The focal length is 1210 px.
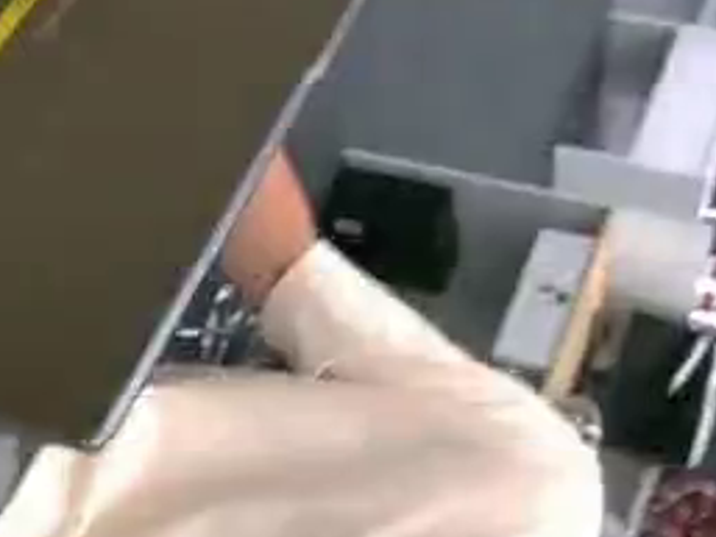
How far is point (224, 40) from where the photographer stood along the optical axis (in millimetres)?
381

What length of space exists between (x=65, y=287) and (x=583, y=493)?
0.669 meters

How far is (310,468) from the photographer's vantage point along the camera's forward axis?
90.2 cm

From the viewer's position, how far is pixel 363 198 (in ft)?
10.935

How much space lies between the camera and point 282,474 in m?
0.902

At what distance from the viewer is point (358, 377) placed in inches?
38.27

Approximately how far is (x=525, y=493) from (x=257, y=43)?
59.2 cm

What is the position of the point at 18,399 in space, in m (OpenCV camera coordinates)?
(-0.089, 0.034, 0.304)

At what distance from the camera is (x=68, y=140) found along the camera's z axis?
376 mm

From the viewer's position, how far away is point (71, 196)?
35.6 centimetres

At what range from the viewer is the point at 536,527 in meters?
0.884

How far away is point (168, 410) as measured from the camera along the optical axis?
0.931 meters

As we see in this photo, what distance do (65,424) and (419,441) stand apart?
2.091 feet

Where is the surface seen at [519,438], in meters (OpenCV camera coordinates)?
(0.119, 0.129, 0.921)

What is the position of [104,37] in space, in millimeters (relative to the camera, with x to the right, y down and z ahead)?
(-88, -79, 412)
